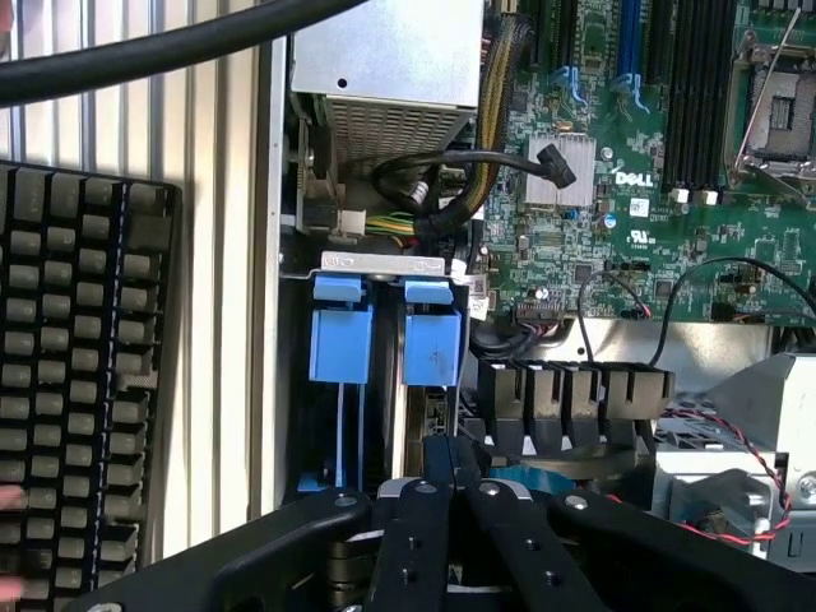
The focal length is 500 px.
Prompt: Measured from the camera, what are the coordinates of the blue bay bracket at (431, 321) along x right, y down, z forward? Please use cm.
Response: (0.9, 0.4, 18.4)

